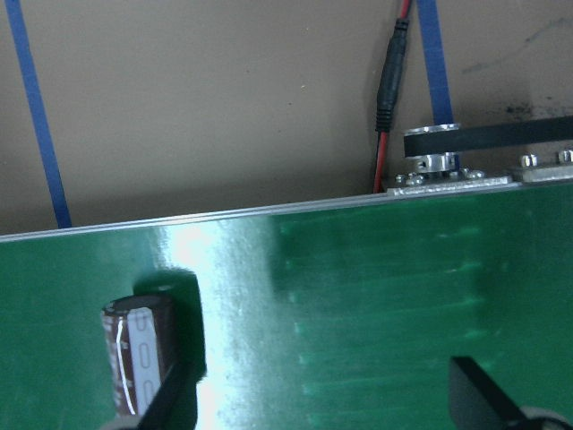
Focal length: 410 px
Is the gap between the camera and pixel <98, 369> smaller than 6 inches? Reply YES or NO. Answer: NO.
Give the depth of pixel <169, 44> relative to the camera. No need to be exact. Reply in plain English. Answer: I'd estimate 10 inches.
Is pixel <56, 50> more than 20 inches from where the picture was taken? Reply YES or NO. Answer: NO.
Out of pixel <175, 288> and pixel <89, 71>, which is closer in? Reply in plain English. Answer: Pretty sure it's pixel <175, 288>.
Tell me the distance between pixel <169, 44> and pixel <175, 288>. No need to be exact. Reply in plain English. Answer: Somewhere around 6 inches.
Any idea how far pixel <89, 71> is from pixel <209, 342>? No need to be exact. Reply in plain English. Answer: Around 7 inches, point to point.
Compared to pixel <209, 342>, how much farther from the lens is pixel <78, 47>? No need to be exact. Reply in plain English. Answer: Around 2 inches deeper.
